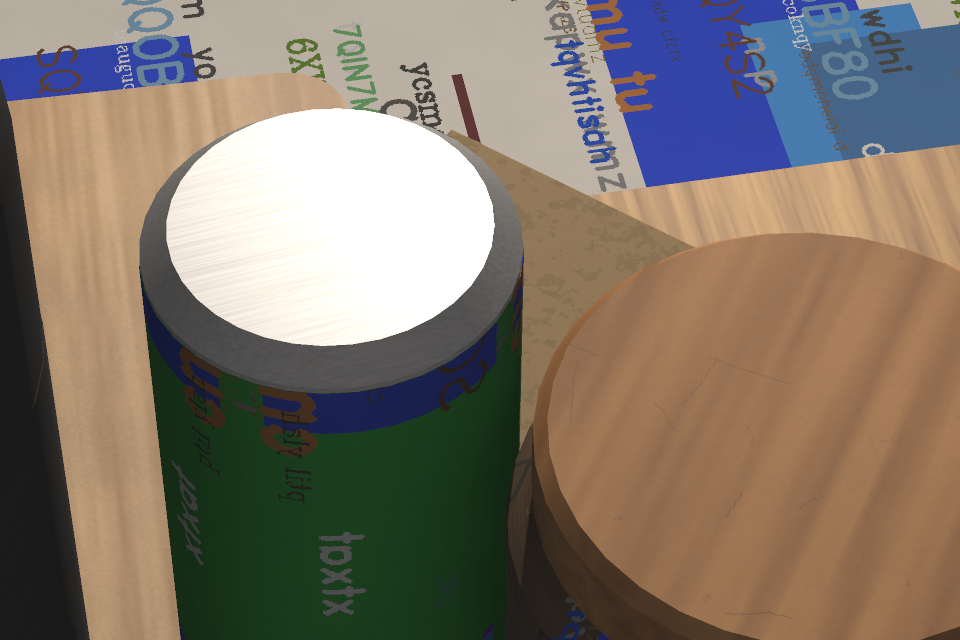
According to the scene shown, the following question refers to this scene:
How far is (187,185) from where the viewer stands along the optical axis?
1.426 ft

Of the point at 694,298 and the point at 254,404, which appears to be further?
the point at 694,298

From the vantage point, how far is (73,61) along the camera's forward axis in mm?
1824

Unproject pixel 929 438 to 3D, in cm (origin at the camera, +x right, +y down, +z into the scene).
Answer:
(6.2, 1.6, 43.3)

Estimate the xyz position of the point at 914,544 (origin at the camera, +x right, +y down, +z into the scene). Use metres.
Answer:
(0.058, 0.030, 0.421)

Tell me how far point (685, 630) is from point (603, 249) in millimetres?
164

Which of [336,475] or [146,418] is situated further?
[146,418]

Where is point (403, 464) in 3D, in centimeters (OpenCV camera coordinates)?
(-1.0, 2.0, 43.0)

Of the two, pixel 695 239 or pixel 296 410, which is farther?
pixel 695 239

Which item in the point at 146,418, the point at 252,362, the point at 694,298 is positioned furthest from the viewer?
the point at 146,418

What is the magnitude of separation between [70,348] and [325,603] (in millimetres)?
157

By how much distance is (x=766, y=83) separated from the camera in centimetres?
181.4

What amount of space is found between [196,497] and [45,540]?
4.6 centimetres

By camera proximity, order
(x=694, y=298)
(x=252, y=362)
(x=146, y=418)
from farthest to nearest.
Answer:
(x=146, y=418)
(x=694, y=298)
(x=252, y=362)

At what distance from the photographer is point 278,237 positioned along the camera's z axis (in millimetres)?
428

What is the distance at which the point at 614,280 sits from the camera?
563 millimetres

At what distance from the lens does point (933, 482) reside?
0.428 m

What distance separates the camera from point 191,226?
429 mm

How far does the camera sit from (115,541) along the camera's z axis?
562 millimetres

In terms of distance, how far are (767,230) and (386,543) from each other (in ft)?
0.641

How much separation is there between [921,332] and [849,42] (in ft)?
4.624

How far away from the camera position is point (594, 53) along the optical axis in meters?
1.831
